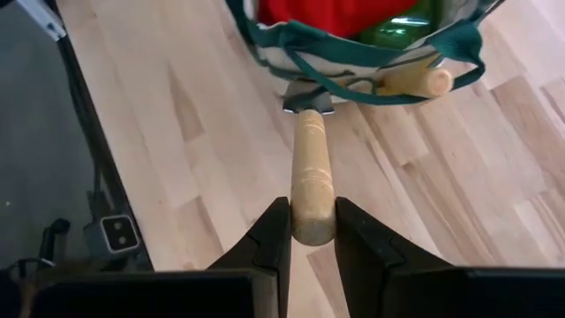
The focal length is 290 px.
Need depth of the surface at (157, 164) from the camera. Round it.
Roughly 38cm.
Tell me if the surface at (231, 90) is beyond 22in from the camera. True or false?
False.
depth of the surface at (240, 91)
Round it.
Roughly 37cm.
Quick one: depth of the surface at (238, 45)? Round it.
Roughly 38cm.
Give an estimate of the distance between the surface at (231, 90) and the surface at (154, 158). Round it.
Roughly 14cm.
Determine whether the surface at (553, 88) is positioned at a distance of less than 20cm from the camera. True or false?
False.
